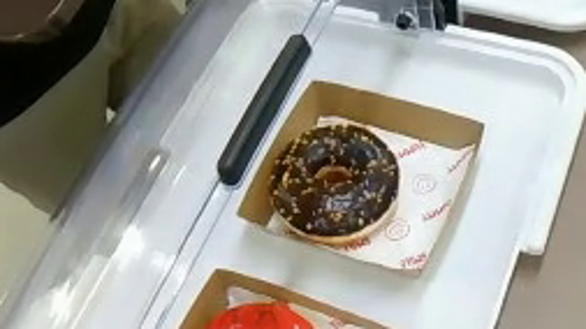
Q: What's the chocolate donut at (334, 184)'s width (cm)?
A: Roughly 8.9cm
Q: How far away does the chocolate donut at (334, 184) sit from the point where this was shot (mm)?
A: Roughly 591mm
